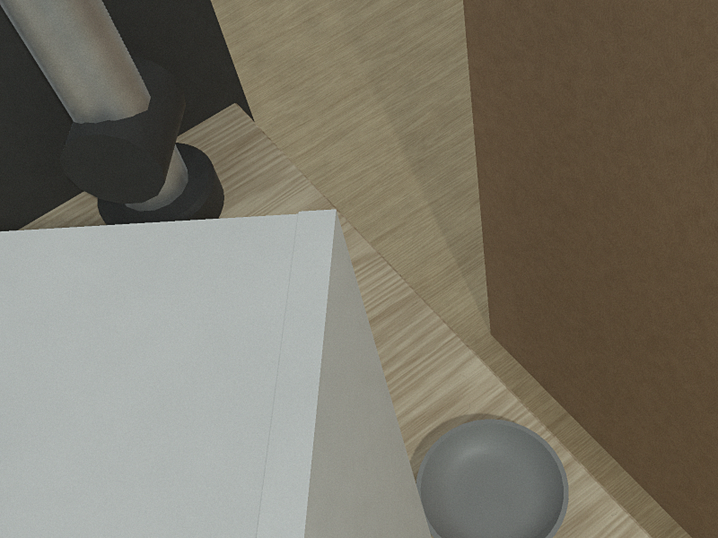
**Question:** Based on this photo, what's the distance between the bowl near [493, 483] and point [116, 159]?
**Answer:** 33.9 cm.

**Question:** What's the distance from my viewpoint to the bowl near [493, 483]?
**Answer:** 53.9 cm.

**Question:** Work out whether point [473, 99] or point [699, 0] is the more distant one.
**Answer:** Point [473, 99].

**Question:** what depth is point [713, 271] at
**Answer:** 79.9 cm.

